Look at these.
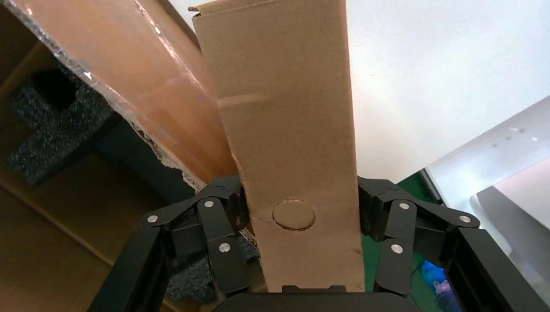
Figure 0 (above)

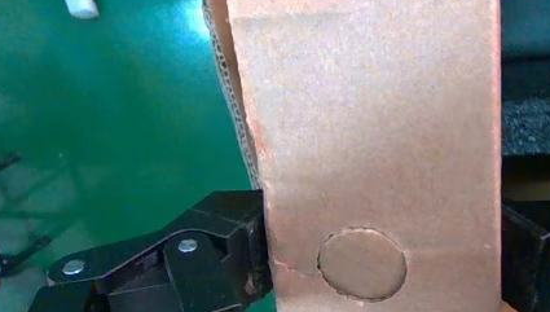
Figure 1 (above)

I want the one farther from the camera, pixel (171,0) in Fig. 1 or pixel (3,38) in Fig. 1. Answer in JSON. {"estimate": "pixel (3,38) in Fig. 1"}
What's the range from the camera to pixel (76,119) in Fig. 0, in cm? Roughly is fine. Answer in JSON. {"estimate_cm": 33}
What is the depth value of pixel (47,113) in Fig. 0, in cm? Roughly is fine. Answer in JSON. {"estimate_cm": 32}
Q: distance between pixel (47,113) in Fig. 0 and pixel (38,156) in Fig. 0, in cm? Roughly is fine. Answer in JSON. {"estimate_cm": 6}
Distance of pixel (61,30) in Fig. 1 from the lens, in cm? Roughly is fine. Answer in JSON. {"estimate_cm": 155}
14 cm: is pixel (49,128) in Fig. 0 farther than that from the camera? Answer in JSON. {"estimate": true}
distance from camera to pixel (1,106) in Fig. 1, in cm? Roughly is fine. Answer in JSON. {"estimate_cm": 178}
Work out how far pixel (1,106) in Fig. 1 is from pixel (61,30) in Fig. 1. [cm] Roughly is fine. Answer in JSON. {"estimate_cm": 39}
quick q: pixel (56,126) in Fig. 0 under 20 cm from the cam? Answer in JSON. {"estimate": false}
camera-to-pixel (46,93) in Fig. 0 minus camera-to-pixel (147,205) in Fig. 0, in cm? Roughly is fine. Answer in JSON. {"estimate_cm": -18}
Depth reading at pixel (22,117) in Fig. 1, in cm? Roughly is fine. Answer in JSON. {"estimate_cm": 176}
